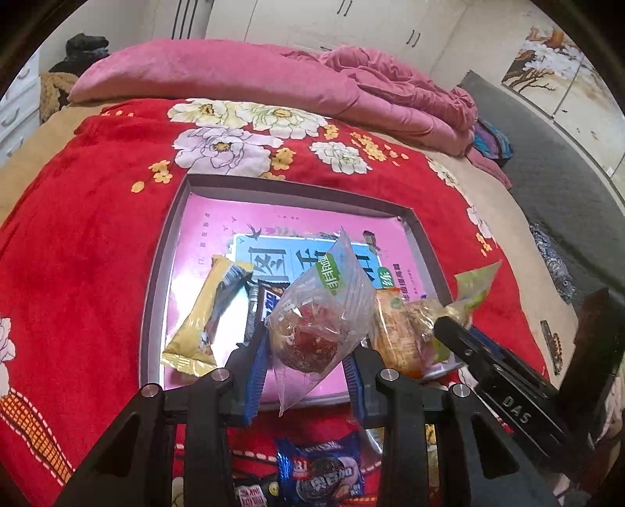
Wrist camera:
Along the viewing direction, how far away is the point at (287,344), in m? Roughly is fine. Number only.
0.10

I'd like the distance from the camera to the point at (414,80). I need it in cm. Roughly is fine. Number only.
62

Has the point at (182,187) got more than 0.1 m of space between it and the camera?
Yep.

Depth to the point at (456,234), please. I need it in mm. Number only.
370

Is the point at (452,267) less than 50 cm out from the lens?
Yep.

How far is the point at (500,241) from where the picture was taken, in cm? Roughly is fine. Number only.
48

